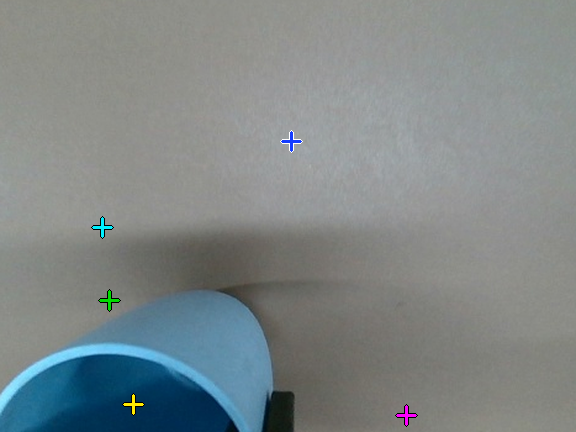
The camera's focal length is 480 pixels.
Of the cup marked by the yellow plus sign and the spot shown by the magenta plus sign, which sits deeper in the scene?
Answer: The spot shown by the magenta plus sign
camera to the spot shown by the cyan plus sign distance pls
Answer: 23 cm
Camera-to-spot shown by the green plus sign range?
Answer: 23 cm
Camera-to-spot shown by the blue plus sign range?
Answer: 22 cm
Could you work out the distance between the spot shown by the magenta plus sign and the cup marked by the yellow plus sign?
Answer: 13 cm
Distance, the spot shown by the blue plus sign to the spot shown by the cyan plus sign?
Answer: 10 cm
